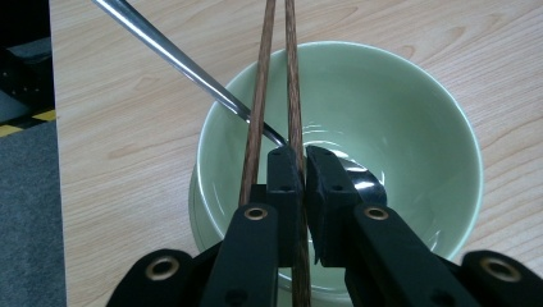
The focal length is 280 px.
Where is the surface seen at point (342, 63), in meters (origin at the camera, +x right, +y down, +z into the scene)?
(0.039, -0.049, 0.151)

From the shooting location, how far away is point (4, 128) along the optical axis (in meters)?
1.017

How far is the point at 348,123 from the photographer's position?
0.177m

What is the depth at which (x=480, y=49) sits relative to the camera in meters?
0.226

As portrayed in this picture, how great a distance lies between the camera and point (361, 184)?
144mm

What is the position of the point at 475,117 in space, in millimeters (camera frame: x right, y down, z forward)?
(148, -27, 200)

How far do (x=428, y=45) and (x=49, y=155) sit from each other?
1163 millimetres

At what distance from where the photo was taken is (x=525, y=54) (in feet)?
0.724

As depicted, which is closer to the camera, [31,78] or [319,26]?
[319,26]

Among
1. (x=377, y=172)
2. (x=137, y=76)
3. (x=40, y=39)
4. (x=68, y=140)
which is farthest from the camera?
(x=40, y=39)

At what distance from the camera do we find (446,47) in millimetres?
229

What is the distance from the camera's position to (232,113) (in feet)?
0.464

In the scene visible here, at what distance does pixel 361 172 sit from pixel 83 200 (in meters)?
0.186

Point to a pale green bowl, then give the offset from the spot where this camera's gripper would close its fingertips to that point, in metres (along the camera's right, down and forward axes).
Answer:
[410, 115], offset (0.064, -0.028, 0.033)

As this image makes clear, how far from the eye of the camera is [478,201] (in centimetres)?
10.5

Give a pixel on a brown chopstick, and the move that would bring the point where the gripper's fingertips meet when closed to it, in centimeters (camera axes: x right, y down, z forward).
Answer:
(293,77), offset (0.0, -4.0, 0.6)

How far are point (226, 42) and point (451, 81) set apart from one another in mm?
188

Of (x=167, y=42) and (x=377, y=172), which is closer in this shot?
(x=167, y=42)

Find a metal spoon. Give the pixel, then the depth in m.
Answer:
(173, 58), 0.123 m

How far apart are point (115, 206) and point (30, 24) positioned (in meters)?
1.284
